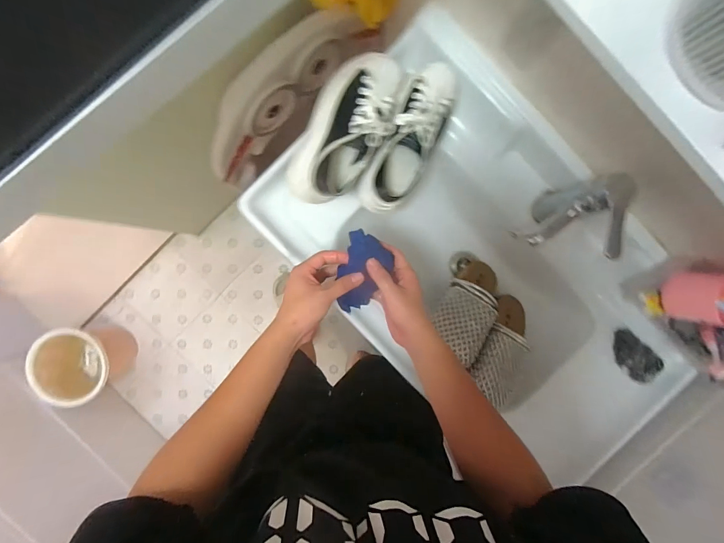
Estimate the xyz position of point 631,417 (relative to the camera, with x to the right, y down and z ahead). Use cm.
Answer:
(49.5, 26.7, 64.4)

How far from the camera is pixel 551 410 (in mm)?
685

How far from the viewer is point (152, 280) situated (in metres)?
1.429

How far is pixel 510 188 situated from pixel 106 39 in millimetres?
660

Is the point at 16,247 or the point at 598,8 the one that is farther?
the point at 16,247

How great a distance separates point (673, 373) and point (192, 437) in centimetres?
79.9

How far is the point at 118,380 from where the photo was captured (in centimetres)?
147.3

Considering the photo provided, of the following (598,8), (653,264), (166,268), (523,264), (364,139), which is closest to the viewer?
(598,8)

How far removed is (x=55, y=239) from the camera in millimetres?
1585

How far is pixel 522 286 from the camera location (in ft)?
2.405

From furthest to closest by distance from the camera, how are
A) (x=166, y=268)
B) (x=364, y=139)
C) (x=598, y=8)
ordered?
(x=166, y=268) > (x=364, y=139) > (x=598, y=8)

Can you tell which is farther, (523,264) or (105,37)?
(523,264)

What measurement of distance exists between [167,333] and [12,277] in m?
0.702

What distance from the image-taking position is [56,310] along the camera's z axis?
5.359ft

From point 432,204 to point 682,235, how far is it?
0.427 meters

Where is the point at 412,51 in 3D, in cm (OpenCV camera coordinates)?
(8.7, -38.1, 60.8)

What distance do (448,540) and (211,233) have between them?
137.2cm

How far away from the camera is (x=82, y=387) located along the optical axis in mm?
1326

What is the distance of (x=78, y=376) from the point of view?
131.9 centimetres

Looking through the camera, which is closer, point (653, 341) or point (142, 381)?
point (653, 341)

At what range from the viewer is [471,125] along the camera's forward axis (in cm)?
68.5

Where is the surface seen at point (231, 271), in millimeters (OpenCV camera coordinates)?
(-541, -1, 1456)

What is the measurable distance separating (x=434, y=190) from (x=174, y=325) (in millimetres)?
1215
